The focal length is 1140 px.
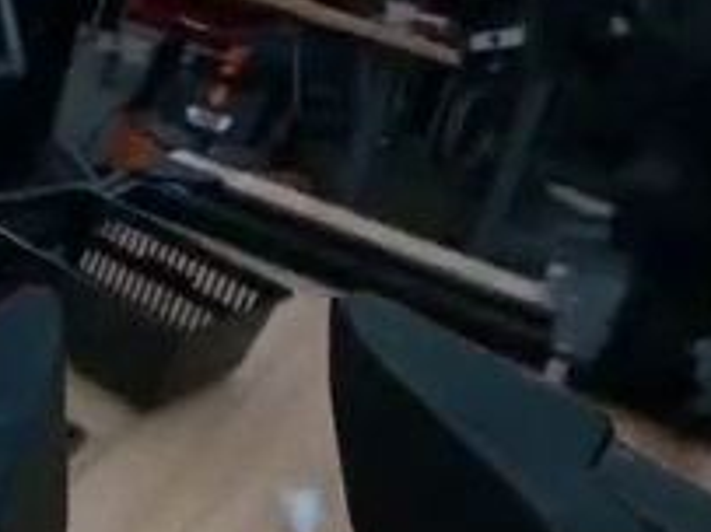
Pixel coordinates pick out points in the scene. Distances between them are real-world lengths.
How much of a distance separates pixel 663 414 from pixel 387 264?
0.203 metres

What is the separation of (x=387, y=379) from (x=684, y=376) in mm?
697

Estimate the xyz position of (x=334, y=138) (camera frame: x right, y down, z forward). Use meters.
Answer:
(-0.069, -0.366, 3.258)

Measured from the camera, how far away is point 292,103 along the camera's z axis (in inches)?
115.02

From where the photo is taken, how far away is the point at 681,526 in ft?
0.236

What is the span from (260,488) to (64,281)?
5.29 inches

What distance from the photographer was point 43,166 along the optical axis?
2.870 m

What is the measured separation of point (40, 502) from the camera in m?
0.082

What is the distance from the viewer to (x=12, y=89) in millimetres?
2788

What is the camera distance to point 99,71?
3.645m

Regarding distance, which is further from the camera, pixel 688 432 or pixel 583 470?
pixel 688 432

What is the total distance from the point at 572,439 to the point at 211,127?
2.569 meters

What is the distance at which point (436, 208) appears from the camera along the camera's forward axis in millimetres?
3555

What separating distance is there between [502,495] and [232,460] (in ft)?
1.568

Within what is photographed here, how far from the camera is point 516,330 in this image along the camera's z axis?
79.3 centimetres

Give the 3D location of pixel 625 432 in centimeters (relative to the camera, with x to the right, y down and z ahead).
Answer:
(15.5, 9.7, 73.3)

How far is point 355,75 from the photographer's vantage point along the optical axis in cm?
328.0

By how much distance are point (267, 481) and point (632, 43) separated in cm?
28.7

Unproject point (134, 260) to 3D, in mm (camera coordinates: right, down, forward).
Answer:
(-127, -3, 645)
